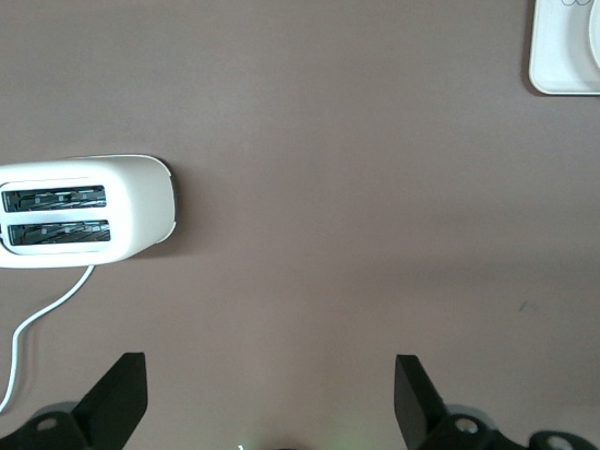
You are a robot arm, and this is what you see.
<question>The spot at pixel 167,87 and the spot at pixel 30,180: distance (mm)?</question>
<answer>234 mm</answer>
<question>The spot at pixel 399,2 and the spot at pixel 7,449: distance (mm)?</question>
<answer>654 mm</answer>
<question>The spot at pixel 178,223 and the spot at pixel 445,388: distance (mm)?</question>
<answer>506 mm</answer>
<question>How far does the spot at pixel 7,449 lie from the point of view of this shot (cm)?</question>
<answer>10.3 cm</answer>
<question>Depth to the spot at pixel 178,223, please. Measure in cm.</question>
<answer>66.1 cm</answer>
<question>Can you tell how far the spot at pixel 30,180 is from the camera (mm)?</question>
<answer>502 mm</answer>
